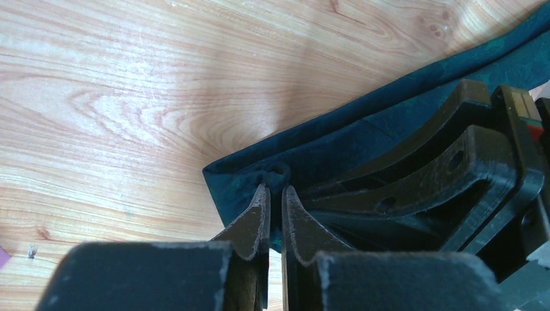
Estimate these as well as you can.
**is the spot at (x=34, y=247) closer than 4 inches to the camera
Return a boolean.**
false

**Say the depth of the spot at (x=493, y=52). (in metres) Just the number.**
0.191

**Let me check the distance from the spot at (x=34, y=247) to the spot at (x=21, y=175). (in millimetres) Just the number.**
44

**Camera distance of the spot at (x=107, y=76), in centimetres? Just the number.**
13.9

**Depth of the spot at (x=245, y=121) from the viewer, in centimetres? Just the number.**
16.6

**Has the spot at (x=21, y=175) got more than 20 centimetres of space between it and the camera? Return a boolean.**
false

